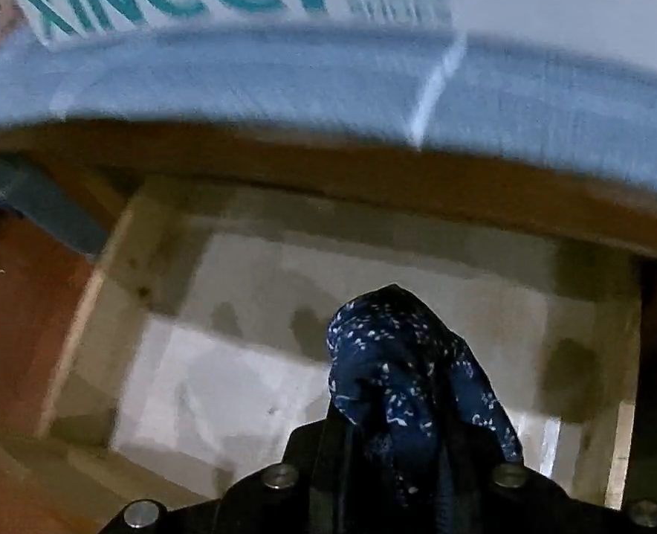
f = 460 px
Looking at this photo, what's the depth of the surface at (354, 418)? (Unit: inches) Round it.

That's 4 in.

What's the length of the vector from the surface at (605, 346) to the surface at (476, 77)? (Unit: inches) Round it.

~9 in

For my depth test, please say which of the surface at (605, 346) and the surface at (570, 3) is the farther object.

The surface at (605, 346), by depth.

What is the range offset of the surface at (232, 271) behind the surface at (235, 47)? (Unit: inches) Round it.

Roughly 9 in.

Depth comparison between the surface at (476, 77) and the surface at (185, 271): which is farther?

My answer is the surface at (185, 271).

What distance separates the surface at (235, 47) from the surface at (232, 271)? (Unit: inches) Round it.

Approximately 10 in.

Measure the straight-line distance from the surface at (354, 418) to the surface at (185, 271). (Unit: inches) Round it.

Roughly 12 in in a straight line.

